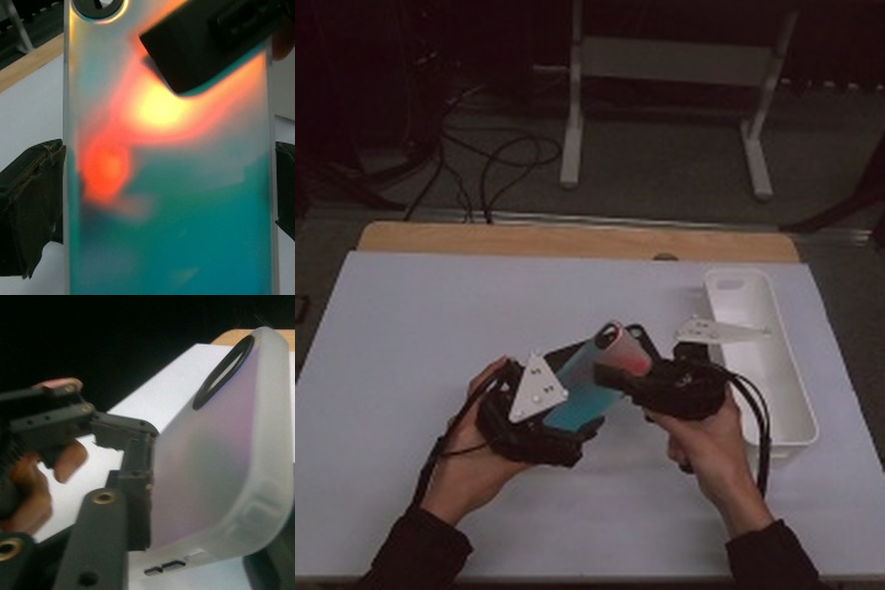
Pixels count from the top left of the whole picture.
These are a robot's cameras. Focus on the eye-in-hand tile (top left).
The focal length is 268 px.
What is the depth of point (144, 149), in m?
0.090
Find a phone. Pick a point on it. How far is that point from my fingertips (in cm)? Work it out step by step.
Where the fingertips would meet: at (164, 165), depth: about 11.4 cm
Phone: at (170, 184), depth: about 8.9 cm
Ahead = object depth - fingertip depth = 8.9 - 11.4 = -2.5 cm
Right of the fingertips: about 0.0 cm
Down from the fingertips: about 0.5 cm
Total distance = sqrt(ahead^2 + right^2 + down^2) = sqrt((-2.5)^2 + 0.0^2 + 0.5^2) = 2.5 cm
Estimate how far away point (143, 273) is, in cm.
8.8
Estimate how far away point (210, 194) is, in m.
0.088
